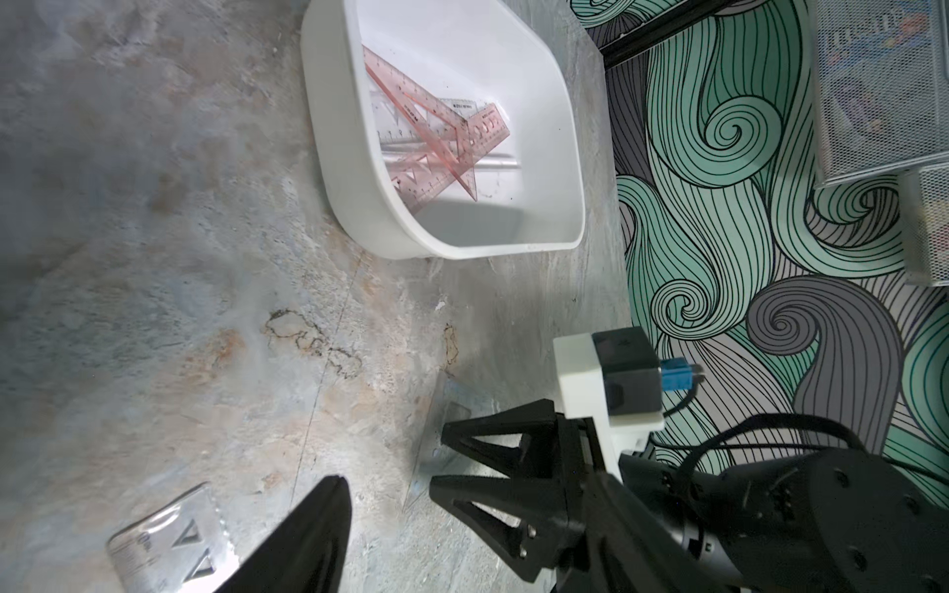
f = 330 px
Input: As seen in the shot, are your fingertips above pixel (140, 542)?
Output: yes
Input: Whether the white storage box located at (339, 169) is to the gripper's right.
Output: no
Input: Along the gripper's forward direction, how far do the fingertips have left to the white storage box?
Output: 10.8 centimetres
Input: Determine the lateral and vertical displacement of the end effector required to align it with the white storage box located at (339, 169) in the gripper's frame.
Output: left 6.2 centimetres, up 6.9 centimetres
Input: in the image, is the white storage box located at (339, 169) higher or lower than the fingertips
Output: higher
